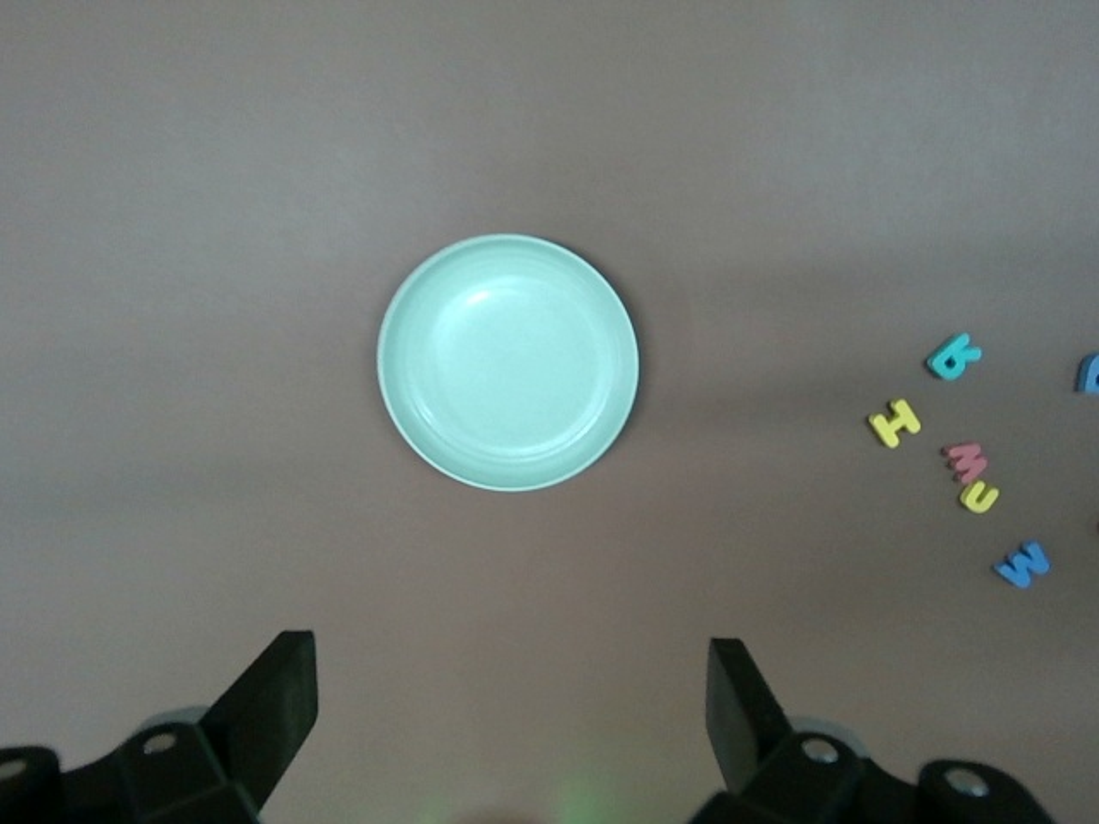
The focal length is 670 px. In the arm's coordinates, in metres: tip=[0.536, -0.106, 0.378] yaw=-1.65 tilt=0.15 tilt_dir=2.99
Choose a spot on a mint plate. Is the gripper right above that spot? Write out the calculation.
Mint plate: at (509, 363)
Spot straight below the gripper: (546, 384)
Gap right in the picture ≈ -0.028 m
Gap up in the picture ≈ 0.018 m
Picture right, in the arm's axes = (cos(yaw), sin(yaw)) = (cos(-1.65), sin(-1.65)) = (-0.079, -0.997)
Picture up, in the arm's axes = (-sin(yaw), cos(yaw)) = (0.997, -0.079)
Move = gap right * picture right + gap up * picture up = -0.028 * (-0.079, -0.997) + 0.018 * (0.997, -0.079) = (0.020, 0.026) m
New position = tip + move = (0.536, -0.106) + (0.020, 0.026) = (0.556, -0.080) m
Length of the move = sqrt(0.020^2 + 0.026^2) = 0.033 m
Lined up (within 0.02 m)? 0.033 >= 0.02, so no
